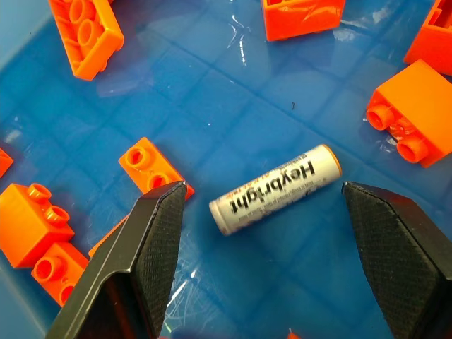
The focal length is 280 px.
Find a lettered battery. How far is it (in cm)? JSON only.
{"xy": [313, 169], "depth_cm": 10.1}
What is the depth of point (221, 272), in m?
0.10
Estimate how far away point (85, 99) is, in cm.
14.6
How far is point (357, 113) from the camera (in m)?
0.11
